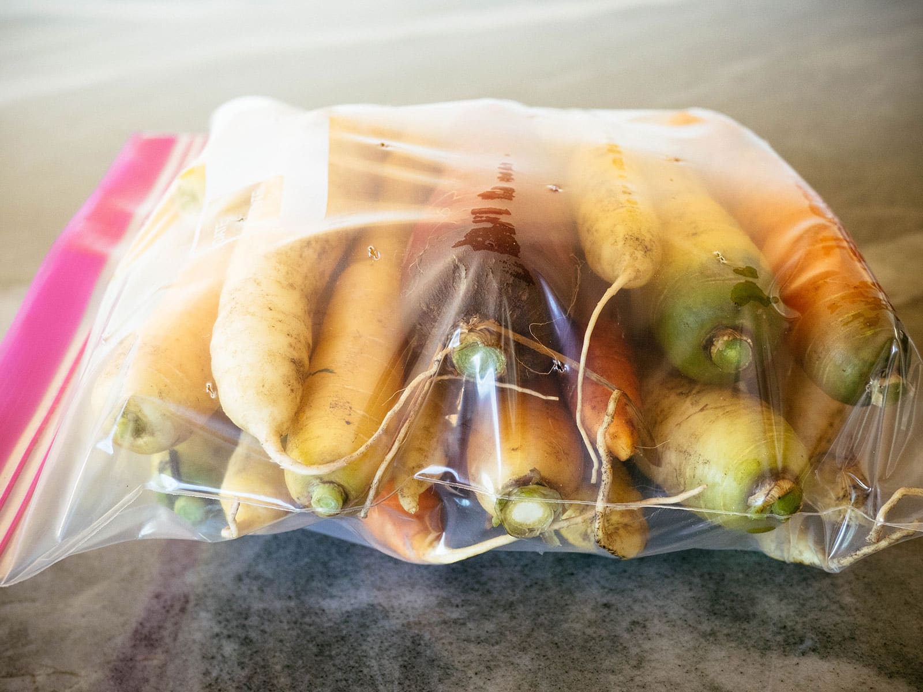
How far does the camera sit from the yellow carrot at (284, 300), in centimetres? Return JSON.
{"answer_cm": 28.1}
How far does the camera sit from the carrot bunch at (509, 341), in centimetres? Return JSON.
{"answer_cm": 26.3}
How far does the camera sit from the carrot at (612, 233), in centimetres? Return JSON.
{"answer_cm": 28.5}
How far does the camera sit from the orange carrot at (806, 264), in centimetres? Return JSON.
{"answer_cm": 30.0}
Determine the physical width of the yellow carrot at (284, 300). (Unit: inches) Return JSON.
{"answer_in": 1.1}
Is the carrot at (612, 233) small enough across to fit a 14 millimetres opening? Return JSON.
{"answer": false}
